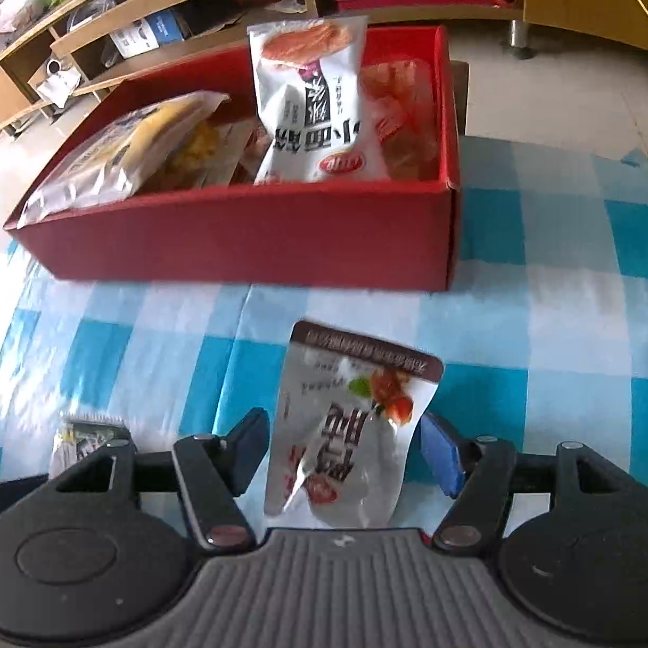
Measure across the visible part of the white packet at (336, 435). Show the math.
Real size ≈ 4.8 cm
Opposite edges: (275, 419), (406, 453)
Apparent size = √((406 - 275)² + (453 - 419)²) = 135 px
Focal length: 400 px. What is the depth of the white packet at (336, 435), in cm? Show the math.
Depth = focal length · real size / apparent size = 400 · 4.8 / 135 = 14.2 cm
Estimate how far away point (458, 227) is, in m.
0.15
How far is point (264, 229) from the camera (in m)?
0.17
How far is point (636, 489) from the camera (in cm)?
5.9
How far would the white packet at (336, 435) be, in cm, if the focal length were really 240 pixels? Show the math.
Depth = focal length · real size / apparent size = 240 · 4.8 / 135 = 8.5 cm
